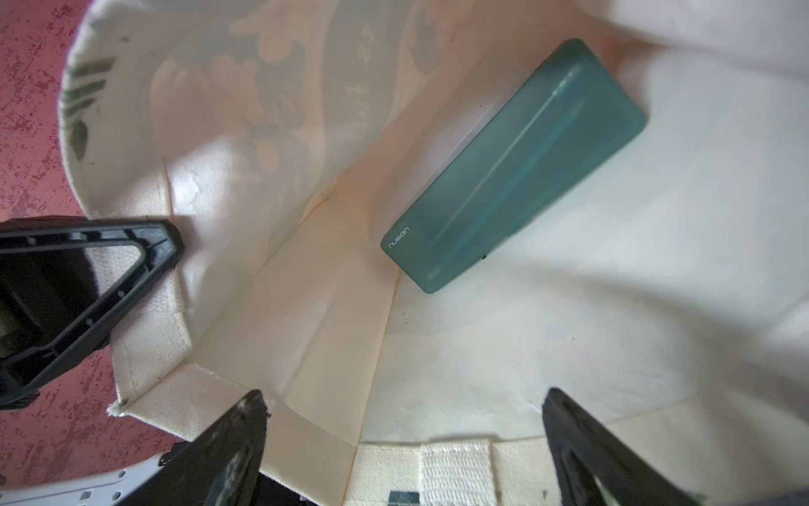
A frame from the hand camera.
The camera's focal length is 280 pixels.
TCP delta to the dark green case seen at 571,118 (millimetres) ... 106 to the right, 77 up, 131 forward
claw alignment to the bag seen at 271,122 (millimetres) ... 70 to the left, 77 up
the bag seen at 271,122 ahead of fingertips along the gripper's pointing direction (millimetres) ... 100
